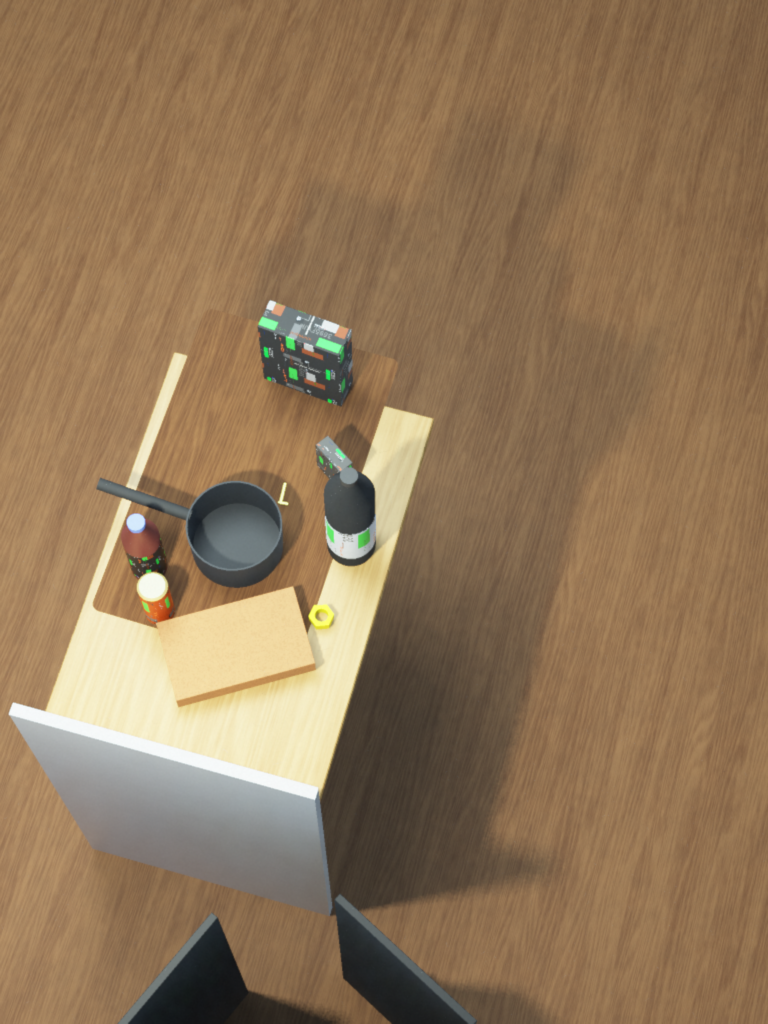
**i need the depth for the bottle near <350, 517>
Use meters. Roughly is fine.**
3.3 meters

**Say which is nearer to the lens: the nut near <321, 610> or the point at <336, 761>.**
the nut near <321, 610>

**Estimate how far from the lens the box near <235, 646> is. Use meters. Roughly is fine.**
3.4 meters

